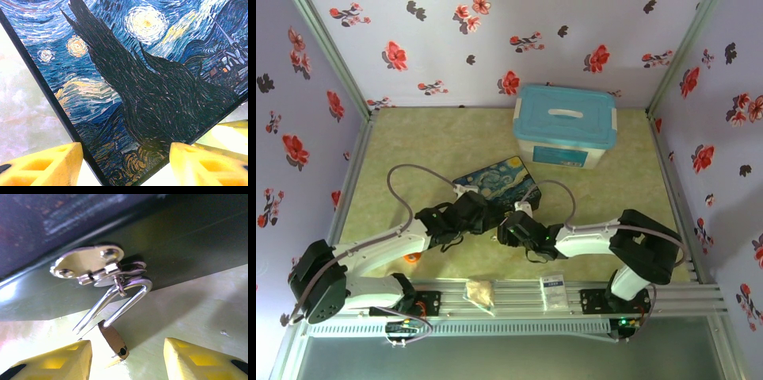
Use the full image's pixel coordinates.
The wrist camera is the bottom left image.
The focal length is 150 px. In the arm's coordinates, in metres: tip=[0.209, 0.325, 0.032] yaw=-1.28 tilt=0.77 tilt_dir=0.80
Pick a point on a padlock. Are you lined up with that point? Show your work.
Padlock: pixel (112, 341)
Going straight down, the gripper lands at: (140, 342)
Gap right in the picture ≈ -0.013 m
Gap up in the picture ≈ 0.001 m
Picture right, in the arm's axes = (cos(yaw), sin(yaw)) = (cos(-1.28), sin(-1.28)) = (0.287, -0.958)
Picture up, in the arm's axes = (-sin(yaw), cos(yaw)) = (0.958, 0.287)
Move = gap right * picture right + gap up * picture up = -0.013 * (0.287, -0.958) + 0.001 * (0.958, 0.287) = (-0.003, 0.013) m
Target = tip + move = (0.209, 0.325) + (-0.003, 0.013) = (0.206, 0.338) m
Length of the move = sqrt((-0.003)^2 + 0.013^2) = 0.013 m
Lined up (within 0.02 m)? 0.013 < 0.02, so yes
